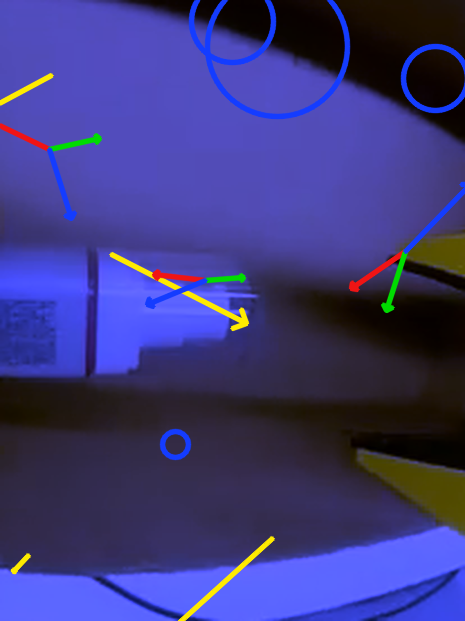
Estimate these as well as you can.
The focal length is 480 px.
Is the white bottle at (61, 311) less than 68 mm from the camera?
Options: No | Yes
No
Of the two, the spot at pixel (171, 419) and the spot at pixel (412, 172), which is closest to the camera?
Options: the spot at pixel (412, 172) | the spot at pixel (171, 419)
the spot at pixel (171, 419)
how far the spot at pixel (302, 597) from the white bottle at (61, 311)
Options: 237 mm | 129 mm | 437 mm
237 mm
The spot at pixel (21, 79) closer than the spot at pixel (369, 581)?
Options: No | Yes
Yes
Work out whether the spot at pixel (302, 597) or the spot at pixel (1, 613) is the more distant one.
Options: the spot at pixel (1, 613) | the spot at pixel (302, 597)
the spot at pixel (302, 597)
